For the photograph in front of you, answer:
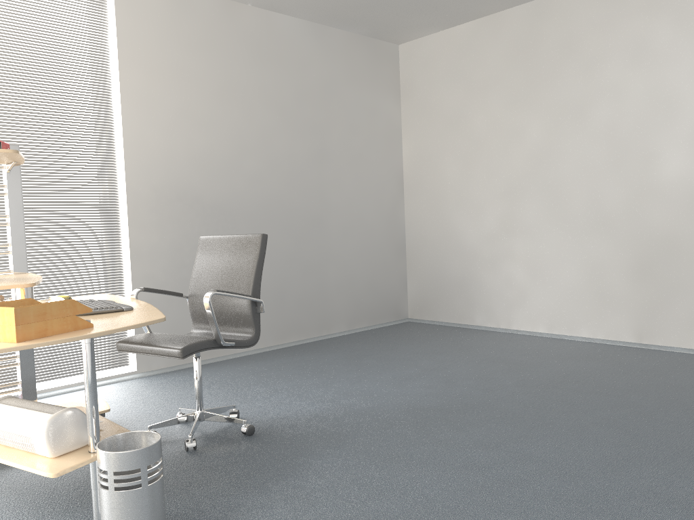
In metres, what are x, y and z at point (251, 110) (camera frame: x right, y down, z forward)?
(-0.82, -1.29, 5.17)

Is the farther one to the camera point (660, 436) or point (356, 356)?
point (356, 356)

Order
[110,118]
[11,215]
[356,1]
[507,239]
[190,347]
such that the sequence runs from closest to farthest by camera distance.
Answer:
[190,347] < [11,215] < [110,118] < [356,1] < [507,239]

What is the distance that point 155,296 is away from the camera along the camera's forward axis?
4593 millimetres

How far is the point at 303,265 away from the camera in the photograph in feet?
18.4

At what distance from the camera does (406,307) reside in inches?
260

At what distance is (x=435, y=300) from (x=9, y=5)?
4.47 m

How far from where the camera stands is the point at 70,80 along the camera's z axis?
166 inches

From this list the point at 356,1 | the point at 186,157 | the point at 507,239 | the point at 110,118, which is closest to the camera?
the point at 110,118

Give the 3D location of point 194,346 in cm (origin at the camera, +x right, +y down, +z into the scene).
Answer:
(-72, 41, 284)

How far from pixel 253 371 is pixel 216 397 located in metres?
0.68

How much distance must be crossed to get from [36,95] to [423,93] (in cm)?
369

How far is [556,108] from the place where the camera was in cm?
522

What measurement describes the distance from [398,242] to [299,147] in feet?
5.29

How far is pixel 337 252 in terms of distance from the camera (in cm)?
589

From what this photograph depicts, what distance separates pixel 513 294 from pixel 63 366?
386 centimetres

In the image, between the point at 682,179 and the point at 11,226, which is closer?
the point at 11,226

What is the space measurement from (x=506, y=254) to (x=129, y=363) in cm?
345

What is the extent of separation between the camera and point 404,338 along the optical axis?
5590mm

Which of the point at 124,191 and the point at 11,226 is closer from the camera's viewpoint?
the point at 11,226

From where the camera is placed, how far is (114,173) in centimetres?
443

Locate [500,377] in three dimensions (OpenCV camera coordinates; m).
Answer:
(1.04, 0.80, 4.08)

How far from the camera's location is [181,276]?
474cm
